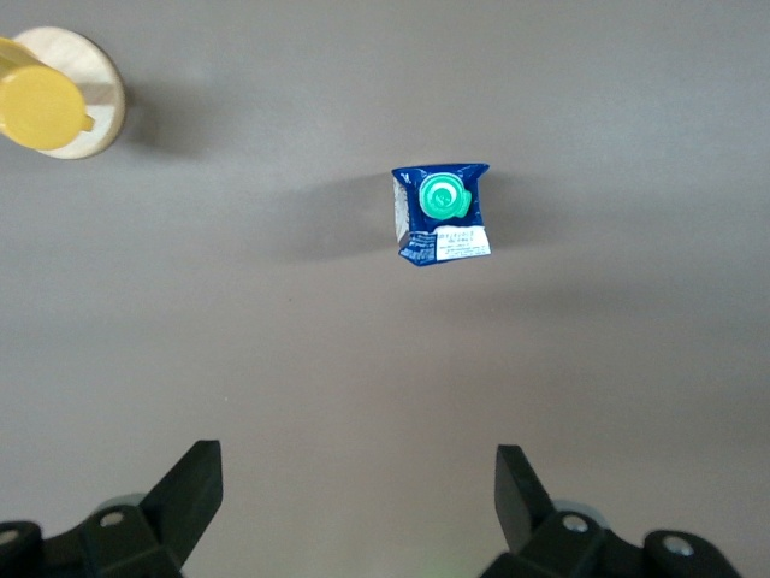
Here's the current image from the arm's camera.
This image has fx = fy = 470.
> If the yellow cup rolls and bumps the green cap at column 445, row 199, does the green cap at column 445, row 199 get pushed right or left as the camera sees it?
right
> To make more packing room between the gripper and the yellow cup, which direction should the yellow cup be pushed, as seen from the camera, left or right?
left
